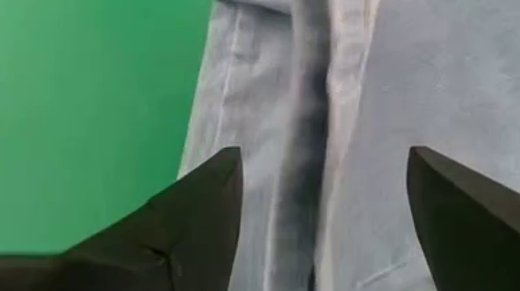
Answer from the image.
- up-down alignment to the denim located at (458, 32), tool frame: up: 0.2 centimetres
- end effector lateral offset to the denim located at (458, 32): right: 9.6 centimetres
